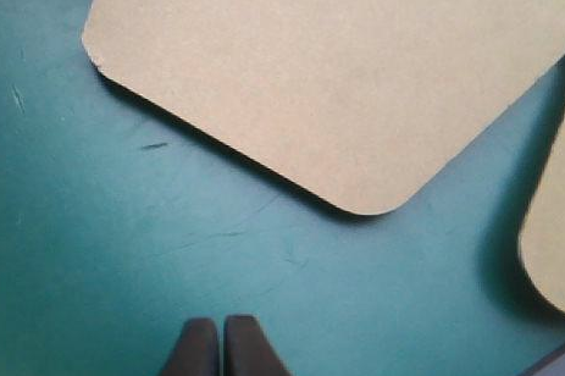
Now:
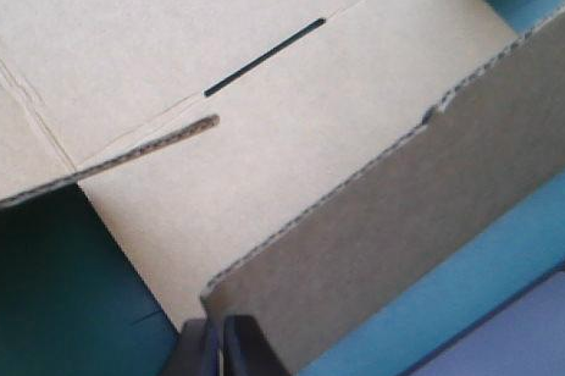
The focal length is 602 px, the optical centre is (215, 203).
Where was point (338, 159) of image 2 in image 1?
[403, 153]
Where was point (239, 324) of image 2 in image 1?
on the gripper
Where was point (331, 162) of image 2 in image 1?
[395, 157]
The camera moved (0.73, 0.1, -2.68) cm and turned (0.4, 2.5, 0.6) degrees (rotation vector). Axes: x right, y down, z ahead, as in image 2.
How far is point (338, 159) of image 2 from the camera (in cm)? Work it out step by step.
Same point in image 1: (403, 153)
Lens distortion: small
Corrected for the turn = (403, 153) rotated by (-0.4, -2.5, -0.6) degrees = (374, 156)
Parallax in x = 374 − 338 = 36 px
Pixels from centre = 374 − 215 = 159 px
Depth = (focal length × move right − pixels from centre × move ahead) / parallax = (602 × 0.73 − 159 × (-2.68)) / 36 = (439.46 − (-426.12)) / 36 = 865.58 / 36 = 24.0 cm
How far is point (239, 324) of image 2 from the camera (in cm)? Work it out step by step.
Same point in image 1: it moves with the camera, so can't triangulate
Depth ≈ 11.2 cm
